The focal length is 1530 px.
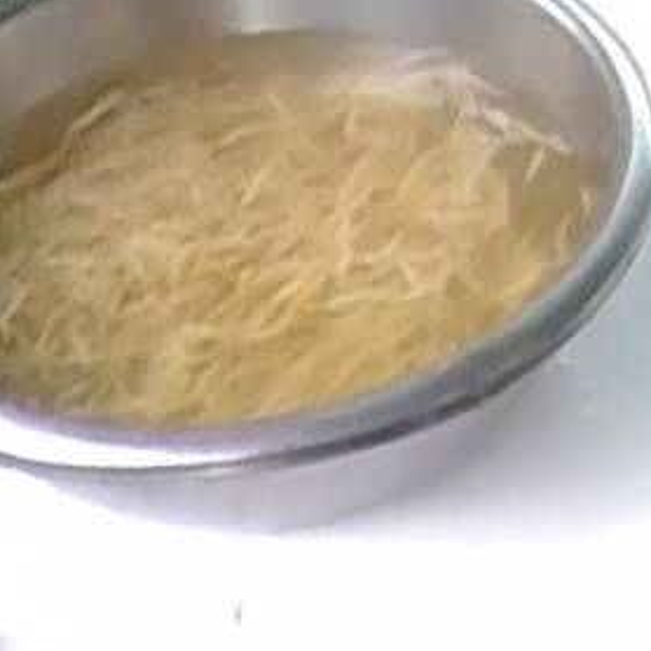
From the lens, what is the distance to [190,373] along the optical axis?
722mm

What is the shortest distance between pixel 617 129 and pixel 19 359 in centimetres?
30.2

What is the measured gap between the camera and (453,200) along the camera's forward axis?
76.7 centimetres

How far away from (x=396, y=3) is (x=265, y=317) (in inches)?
7.72

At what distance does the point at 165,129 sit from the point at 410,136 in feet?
0.460

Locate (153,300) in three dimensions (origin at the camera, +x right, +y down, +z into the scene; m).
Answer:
(-0.084, -0.012, 0.754)

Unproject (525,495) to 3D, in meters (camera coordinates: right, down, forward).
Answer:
(0.100, 0.084, 0.755)

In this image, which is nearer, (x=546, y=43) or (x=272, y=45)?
(x=546, y=43)

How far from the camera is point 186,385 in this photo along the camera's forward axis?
719 mm

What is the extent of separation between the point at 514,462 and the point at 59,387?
224 millimetres

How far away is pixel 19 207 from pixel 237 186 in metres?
0.114

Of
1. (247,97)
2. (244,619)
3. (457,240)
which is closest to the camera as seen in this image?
(244,619)

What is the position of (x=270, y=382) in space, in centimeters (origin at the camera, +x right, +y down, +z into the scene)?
(-2.6, 2.7, 72.3)

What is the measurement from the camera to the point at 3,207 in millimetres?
815

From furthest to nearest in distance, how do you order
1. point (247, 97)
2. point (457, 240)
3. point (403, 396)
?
point (247, 97), point (457, 240), point (403, 396)

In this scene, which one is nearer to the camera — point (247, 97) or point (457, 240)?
point (457, 240)

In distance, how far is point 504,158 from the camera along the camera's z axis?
78.5 centimetres

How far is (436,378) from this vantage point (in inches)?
23.73

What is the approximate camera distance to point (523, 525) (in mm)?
756

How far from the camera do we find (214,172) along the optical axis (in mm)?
826

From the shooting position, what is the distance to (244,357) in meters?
0.723

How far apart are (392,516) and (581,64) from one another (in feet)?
0.780

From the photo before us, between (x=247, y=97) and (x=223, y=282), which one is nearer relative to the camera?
(x=223, y=282)
